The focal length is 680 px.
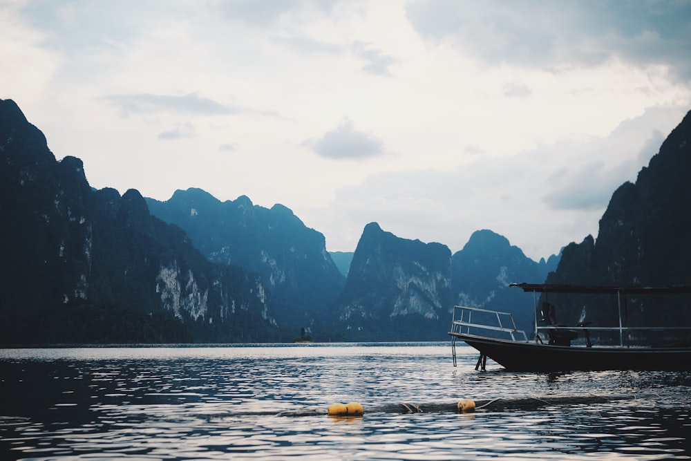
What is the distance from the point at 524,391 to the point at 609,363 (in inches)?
572

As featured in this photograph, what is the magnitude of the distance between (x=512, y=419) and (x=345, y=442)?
6537 mm

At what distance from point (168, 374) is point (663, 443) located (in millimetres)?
40248

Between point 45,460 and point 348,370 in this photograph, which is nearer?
point 45,460

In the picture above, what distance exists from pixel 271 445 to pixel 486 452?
5200 millimetres

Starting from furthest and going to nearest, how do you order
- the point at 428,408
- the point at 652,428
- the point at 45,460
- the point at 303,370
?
the point at 303,370 → the point at 428,408 → the point at 652,428 → the point at 45,460

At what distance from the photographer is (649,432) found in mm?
18203

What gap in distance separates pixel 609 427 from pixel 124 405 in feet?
59.6

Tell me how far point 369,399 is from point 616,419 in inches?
441

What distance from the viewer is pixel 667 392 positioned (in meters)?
29.7

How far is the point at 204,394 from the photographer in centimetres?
3209

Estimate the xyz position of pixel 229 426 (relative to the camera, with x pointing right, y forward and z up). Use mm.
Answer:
(-3484, 20469, -5852)

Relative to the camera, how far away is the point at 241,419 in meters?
21.9

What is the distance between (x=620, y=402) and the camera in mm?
26094

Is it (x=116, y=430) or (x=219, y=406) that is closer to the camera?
(x=116, y=430)

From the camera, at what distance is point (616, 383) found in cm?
3575

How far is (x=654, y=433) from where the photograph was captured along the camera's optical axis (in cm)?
1795

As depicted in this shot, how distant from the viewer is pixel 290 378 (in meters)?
46.3

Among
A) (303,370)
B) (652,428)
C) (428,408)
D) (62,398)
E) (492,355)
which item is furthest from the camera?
(303,370)

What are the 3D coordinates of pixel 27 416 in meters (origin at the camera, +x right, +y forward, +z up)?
(-10.76, 23.19, -6.30)

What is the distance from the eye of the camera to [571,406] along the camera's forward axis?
2473cm

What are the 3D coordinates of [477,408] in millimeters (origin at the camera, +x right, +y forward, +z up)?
(4570, 23750, -6166)

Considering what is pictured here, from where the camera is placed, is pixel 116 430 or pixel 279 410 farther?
pixel 279 410
